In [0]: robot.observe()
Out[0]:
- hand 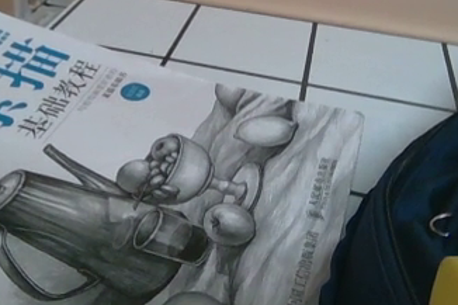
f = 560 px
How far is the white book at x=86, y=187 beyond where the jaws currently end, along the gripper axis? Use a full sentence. The axial distance from the jaws to the white book at x=86, y=187 is 15.1 centimeters.
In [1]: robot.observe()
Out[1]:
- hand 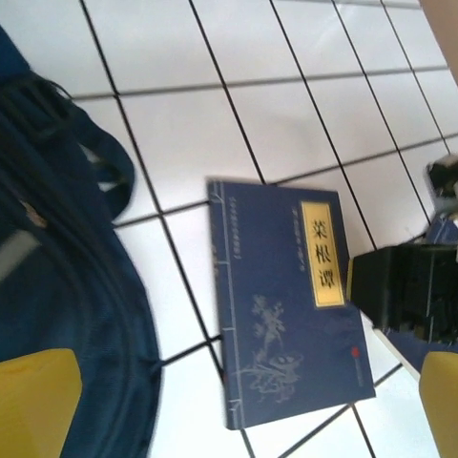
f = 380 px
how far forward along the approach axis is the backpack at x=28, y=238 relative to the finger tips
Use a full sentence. Along the tool axis, the backpack at x=28, y=238 sits beyond the tool tip by 8.6 centimeters.
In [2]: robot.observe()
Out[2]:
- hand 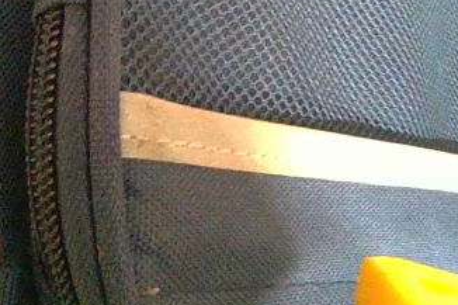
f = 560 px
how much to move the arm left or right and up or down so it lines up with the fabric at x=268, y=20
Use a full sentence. In the plane at right angles to the fingers, the tool must move to align with the fabric at x=268, y=20 by 1.9 centimeters to the right and 3.8 centimeters up.
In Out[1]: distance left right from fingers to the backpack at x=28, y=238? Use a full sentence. Measured left/right from the fingertips, the backpack at x=28, y=238 sits 10.4 centimeters to the left.
